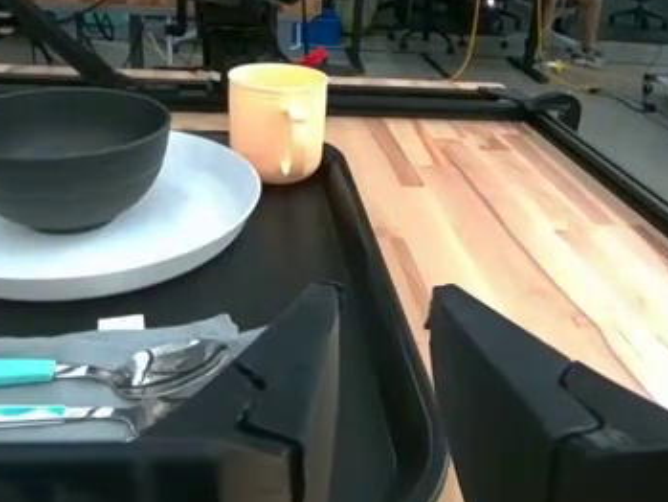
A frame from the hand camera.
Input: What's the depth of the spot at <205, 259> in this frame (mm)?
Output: About 415 mm.
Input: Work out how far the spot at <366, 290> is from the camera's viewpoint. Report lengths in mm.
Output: About 392 mm.
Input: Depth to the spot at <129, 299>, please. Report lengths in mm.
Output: About 383 mm.
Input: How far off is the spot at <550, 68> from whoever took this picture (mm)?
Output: About 4356 mm.
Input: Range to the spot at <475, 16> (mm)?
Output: About 3780 mm.
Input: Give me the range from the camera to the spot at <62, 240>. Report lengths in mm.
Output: About 424 mm.
